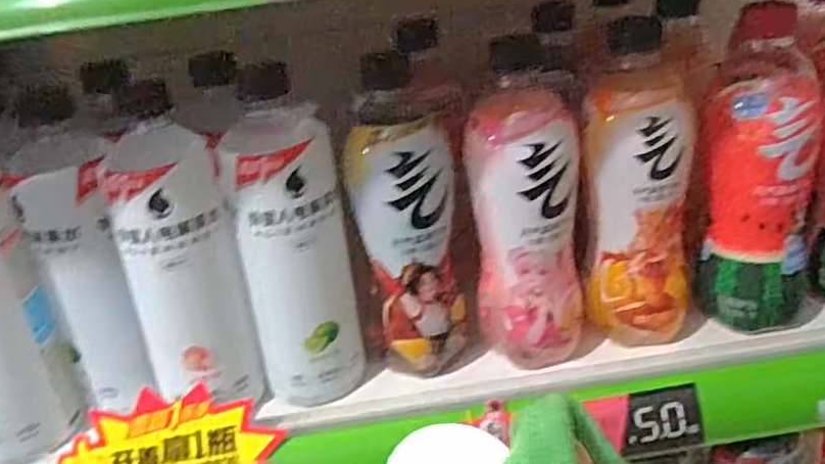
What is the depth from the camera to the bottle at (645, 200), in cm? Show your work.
Edges: (637, 14), (637, 344)
Actual size across the line of sight ~ 21.1 cm
Size in the image = 344 - 14 = 330 px
Focal length ~ 670 px
Depth = focal length * actual size / size in the image = 670 * 21.1 / 330 = 42.8 cm
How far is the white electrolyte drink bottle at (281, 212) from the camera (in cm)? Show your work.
Edges: (259, 61), (316, 406)
Actual size across the line of sight ~ 21.7 cm
Size in the image = sqrt((316 - 259)**2 + (406 - 61)**2) = 350 px
Depth = focal length * actual size / size in the image = 670 * 21.7 / 350 = 41.5 cm
